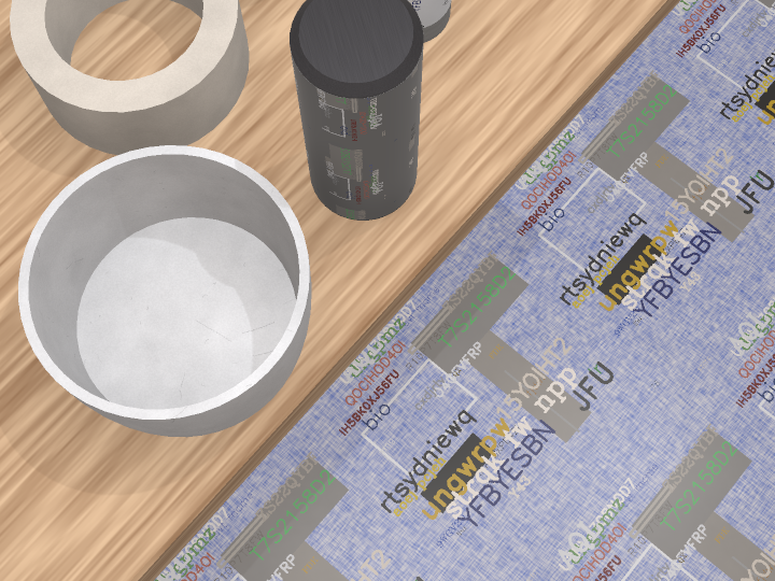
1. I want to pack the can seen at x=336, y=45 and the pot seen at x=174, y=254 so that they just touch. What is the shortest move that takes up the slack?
Around 25 mm
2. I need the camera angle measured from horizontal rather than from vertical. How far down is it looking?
Around 71°
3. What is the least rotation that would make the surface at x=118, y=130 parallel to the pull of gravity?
Around 0°
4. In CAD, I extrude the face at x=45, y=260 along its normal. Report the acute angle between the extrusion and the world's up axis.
Around 88°
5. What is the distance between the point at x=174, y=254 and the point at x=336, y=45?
Around 160 mm
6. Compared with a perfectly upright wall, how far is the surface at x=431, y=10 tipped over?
Around 0°
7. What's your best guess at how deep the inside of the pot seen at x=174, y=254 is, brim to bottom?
Around 60 mm
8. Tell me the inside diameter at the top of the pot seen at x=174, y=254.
Around 116 mm
